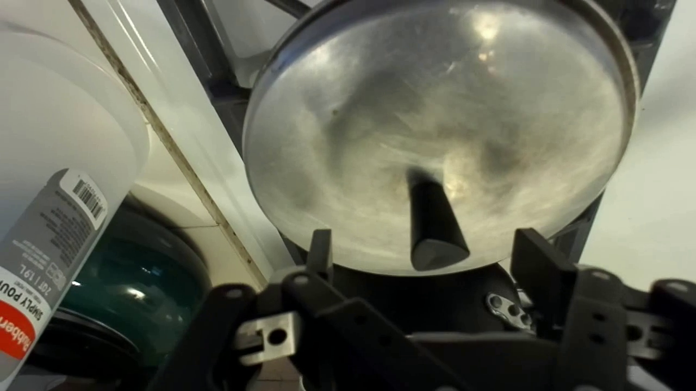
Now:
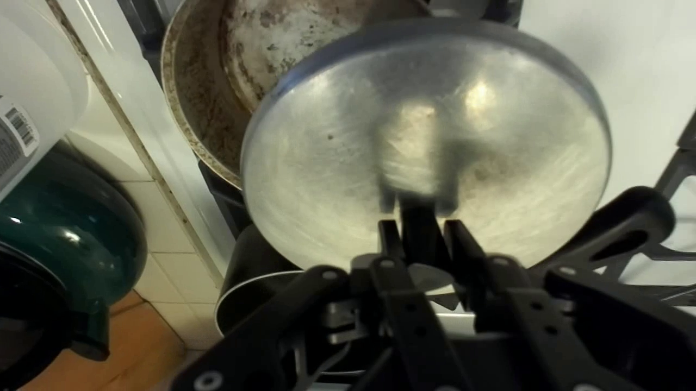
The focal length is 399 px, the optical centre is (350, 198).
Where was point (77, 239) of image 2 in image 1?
[142, 295]
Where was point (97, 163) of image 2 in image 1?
[157, 210]
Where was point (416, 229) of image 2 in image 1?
moved
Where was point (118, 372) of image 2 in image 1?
out of view
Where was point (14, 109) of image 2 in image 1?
[81, 182]
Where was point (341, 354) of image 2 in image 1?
on the gripper
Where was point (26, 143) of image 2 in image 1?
[95, 216]
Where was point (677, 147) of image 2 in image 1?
out of view
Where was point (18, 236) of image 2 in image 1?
[83, 301]
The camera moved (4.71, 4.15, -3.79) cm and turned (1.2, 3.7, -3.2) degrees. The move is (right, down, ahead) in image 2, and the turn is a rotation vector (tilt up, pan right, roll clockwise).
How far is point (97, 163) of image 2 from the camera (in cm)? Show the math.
In image 1: (157, 210)
Lens distortion: small
Without the rotation = (157, 210) rotated by (-1.2, -3.7, 3.2) degrees = (123, 207)
Parallax in y = 207 - 163 = 44 px
Pixels from centre = 207 - 198 = 9 px
Depth = (focal length · move down - pixels from centre · move ahead) / parallax = (399 · 4.15 - 9 · (-3.79)) / 44 = (1655.85 - (-34.11)) / 44 = 1689.96 / 44 = 38.4 cm
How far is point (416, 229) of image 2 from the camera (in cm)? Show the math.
In image 1: it moved, so can't triangulate
Depth by eye ≈ 15.5 cm
